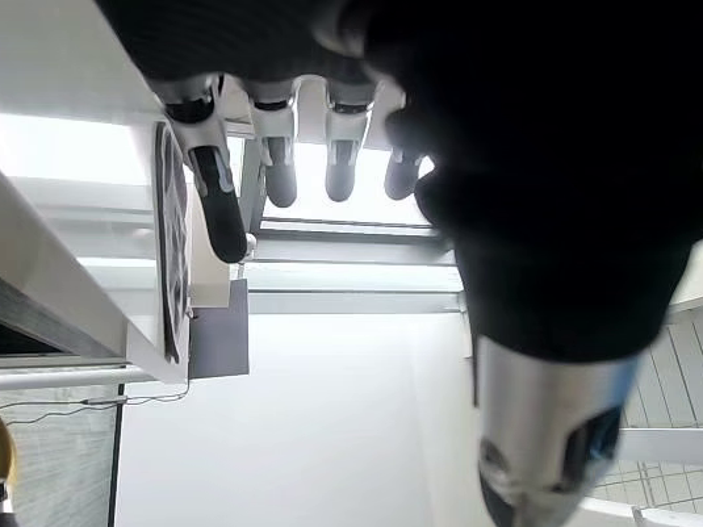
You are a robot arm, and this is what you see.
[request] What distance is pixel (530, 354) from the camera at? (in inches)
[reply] Pixel (530, 354) sits about 2.7 in away.
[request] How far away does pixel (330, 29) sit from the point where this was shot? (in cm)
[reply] Roughly 6.8 cm from the viewpoint.
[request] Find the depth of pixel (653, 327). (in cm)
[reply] 6.4 cm from the camera.
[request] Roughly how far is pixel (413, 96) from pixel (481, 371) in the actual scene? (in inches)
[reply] They're about 2.0 in apart.
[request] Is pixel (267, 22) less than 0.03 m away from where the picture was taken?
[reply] no
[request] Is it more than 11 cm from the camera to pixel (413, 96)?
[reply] no
